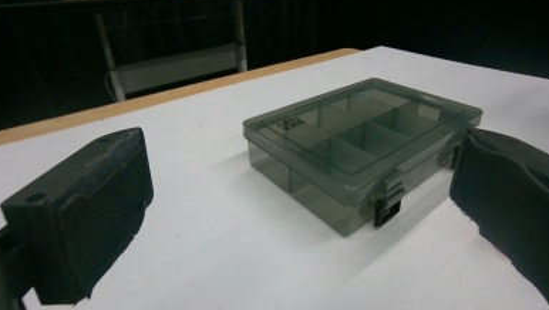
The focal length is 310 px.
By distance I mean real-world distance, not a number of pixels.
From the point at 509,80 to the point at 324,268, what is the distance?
19.78 inches

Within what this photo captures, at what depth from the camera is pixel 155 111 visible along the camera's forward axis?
423 millimetres

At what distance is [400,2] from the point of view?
1.005m

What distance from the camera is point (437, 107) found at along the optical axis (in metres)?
0.322

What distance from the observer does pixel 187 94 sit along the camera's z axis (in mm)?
527

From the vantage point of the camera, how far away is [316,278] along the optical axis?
19.9cm

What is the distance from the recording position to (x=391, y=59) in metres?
0.628

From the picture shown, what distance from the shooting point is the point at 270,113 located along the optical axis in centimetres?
30.3

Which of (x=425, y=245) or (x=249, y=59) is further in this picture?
(x=249, y=59)

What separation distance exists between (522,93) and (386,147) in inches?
12.98

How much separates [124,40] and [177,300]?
1.544 m

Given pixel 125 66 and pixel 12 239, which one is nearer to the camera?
pixel 12 239

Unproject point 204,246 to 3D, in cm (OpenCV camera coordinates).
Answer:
(-5.0, 6.6, 22.3)

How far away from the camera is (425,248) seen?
0.709ft

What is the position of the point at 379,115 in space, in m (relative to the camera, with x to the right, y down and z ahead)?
(0.104, -0.039, 0.304)

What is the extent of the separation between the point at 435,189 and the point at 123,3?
119.2cm

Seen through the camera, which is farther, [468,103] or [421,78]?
[421,78]

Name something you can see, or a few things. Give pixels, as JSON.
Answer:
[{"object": "box", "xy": [363, 151]}]
